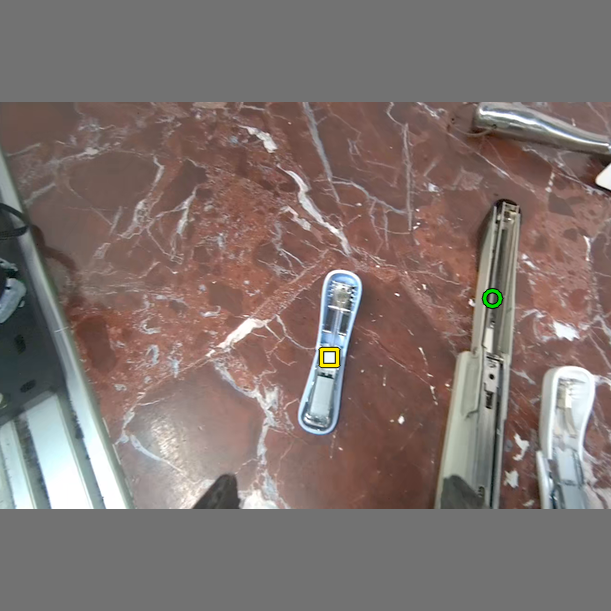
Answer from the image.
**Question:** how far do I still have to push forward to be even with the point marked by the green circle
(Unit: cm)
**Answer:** The point marked by the green circle is 17 cm ahead.

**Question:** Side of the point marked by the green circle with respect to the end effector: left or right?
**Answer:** Right, that's it.

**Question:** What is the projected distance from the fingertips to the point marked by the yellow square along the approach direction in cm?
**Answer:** The point marked by the yellow square: 14 cm.

